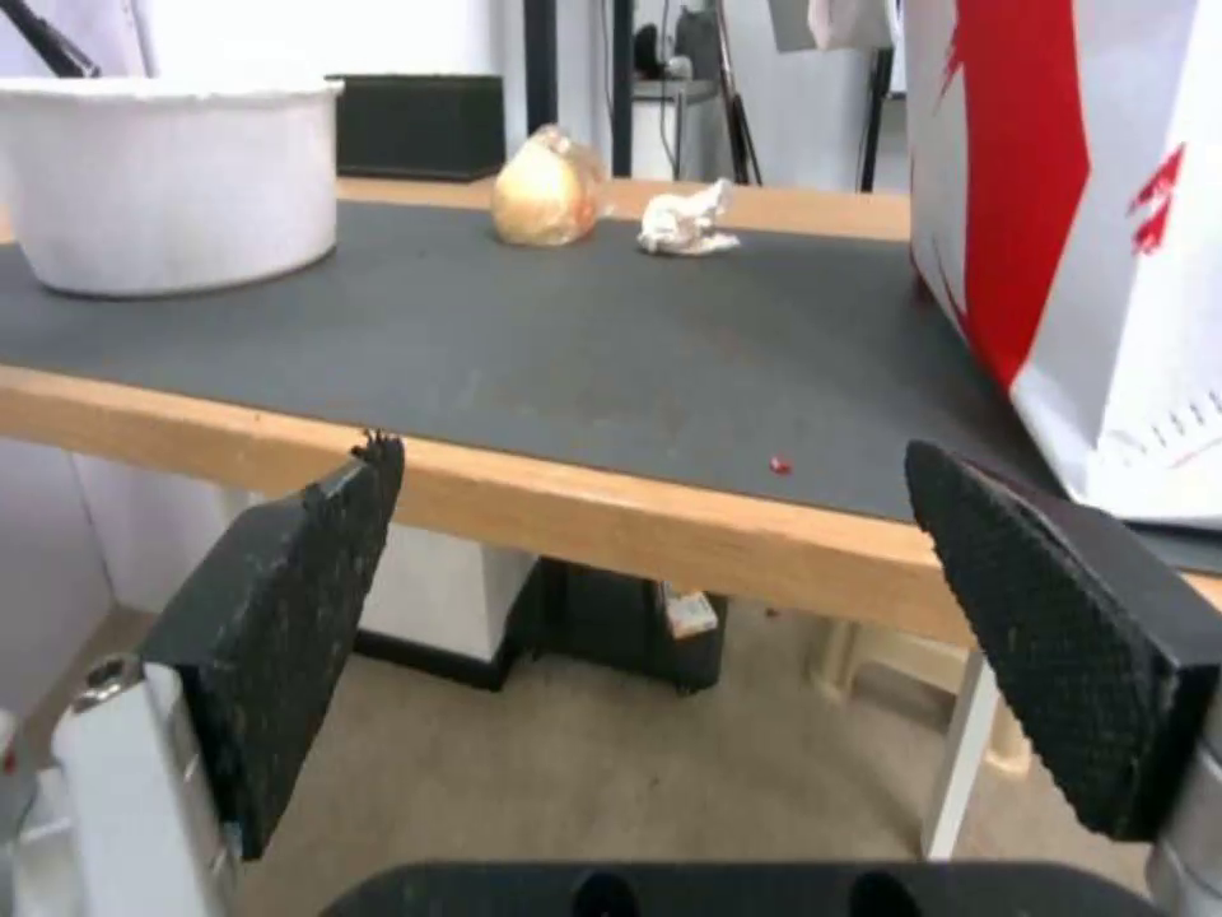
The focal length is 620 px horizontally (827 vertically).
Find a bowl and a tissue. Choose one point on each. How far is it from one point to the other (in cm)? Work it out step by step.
Bowl: pixel (166, 178), depth ≈ 36.4 cm
Tissue: pixel (688, 220), depth ≈ 47.9 cm
Difference in the image plane ≈ 32.2 cm
Depth difference = 47.9 - 36.4 = 11.5 cm
Straight-line distance = sqrt(difference in the image plane^2 + depth difference^2) = sqrt(32.2^2 + 11.5^2) = 34.2 cm
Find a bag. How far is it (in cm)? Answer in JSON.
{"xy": [1082, 218], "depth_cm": 20.2}
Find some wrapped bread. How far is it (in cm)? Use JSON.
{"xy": [547, 189], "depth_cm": 50.6}
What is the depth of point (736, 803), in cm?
105.6
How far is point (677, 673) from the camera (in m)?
1.21
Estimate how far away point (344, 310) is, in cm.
38.7
